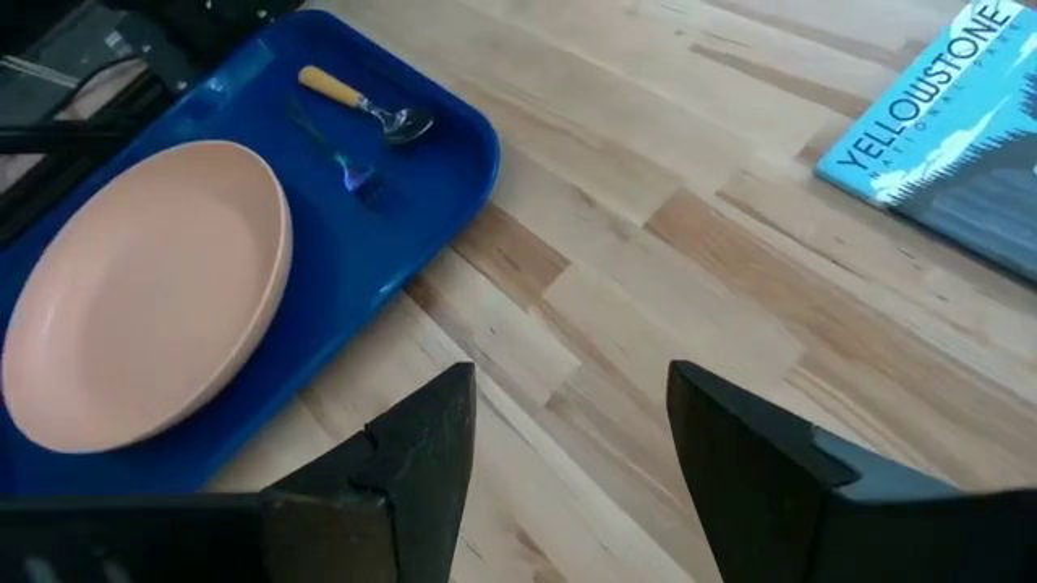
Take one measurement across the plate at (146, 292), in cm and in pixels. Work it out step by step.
Physical span ≈ 24.7 cm
Edge pixels: (19, 429), (275, 174)
Apparent span = √((275 − 19)² + (429 − 174)²) = 361 px
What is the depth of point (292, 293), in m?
0.391
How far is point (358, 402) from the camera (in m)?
0.340
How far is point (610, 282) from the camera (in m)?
0.325
